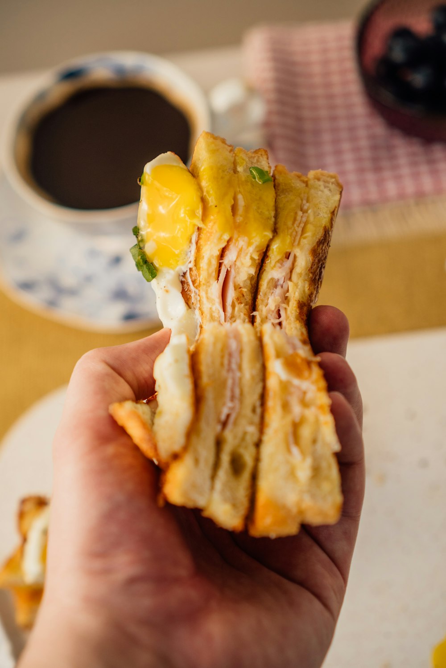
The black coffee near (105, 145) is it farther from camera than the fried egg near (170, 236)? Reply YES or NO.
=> YES.
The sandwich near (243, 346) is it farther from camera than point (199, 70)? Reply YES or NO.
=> NO.
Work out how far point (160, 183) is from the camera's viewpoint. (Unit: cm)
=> 27.9 centimetres.
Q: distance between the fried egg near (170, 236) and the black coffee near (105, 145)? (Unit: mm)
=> 152 millimetres.
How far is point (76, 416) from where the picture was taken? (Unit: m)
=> 0.276 metres.
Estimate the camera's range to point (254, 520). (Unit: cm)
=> 24.9 centimetres.
